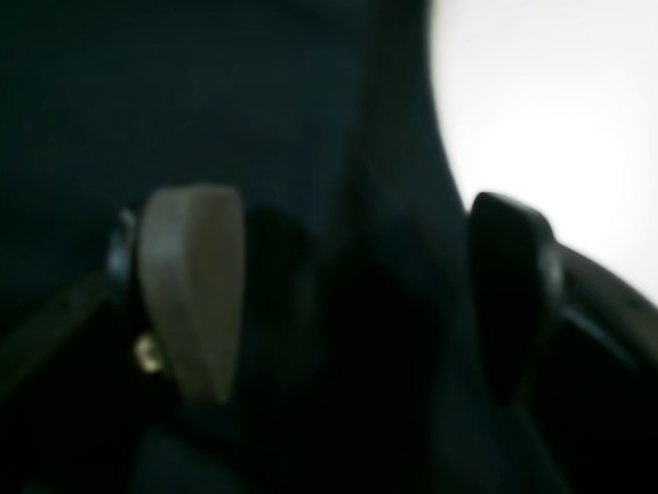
what depth is the surface at (14, 65) at 12.1 cm
So how far is the surface at (277, 32) from the surface at (290, 281)? 5.9 cm
From this vantage point, how far off is the surface at (282, 53)? 12.4 cm
What depth would a depth sensor at the camera report for the surface at (117, 58)? 12.3 cm
Can you measure the surface at (117, 58) to the surface at (14, 65)? 2.3 cm
From where this photo was taken, how far away is the surface at (161, 34)? 12.4 cm
Please tell me the depth of the surface at (92, 48) as seen from the camera. 12.3 cm
